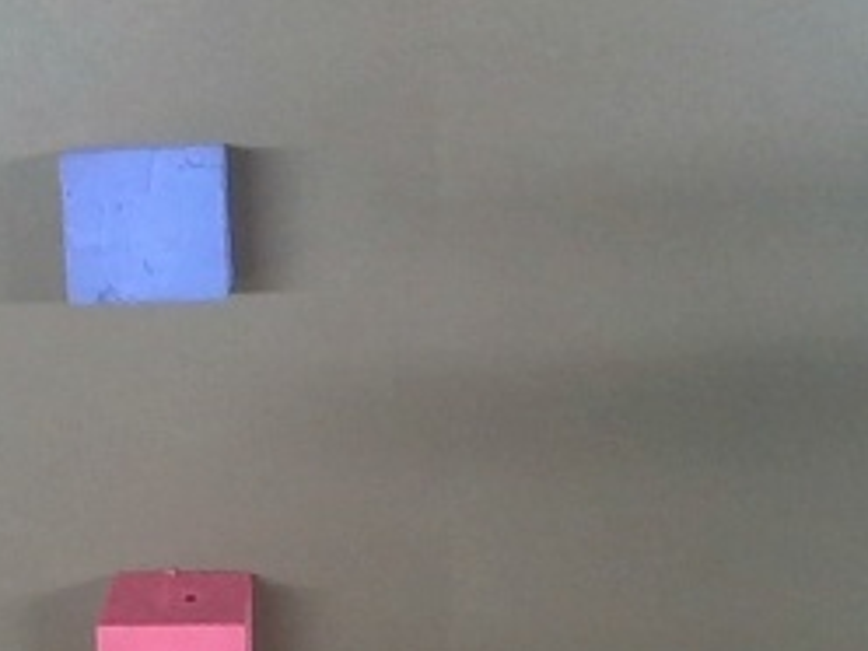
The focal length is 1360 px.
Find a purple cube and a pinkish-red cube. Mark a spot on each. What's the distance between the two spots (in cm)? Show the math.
Purple cube: at (148, 208), depth ≈ 51.1 cm
Pinkish-red cube: at (169, 628), depth ≈ 53.6 cm
Gap in the image plane ≈ 16.5 cm
Depth gap = 53.6 - 51.1 = 2.5 cm
Straight-line distance = √(gap in the image plane² + depth gap²) = √(16.5² + 2.5²) = 16.7 cm
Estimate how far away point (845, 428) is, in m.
0.582
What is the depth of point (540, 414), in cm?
58.3
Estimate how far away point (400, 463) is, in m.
0.587
